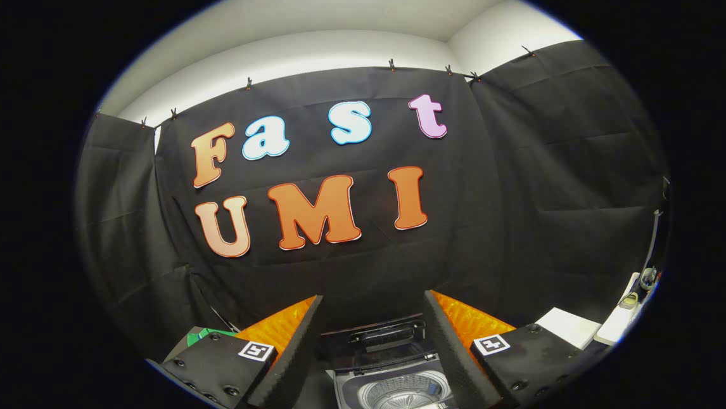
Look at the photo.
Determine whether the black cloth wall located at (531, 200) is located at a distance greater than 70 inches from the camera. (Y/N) N
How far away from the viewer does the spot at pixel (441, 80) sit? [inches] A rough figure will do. 41
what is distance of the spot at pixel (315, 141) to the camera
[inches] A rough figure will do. 37
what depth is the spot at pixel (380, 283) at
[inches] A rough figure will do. 38
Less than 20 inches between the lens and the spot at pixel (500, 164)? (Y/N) N
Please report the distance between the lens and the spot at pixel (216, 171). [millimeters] 876
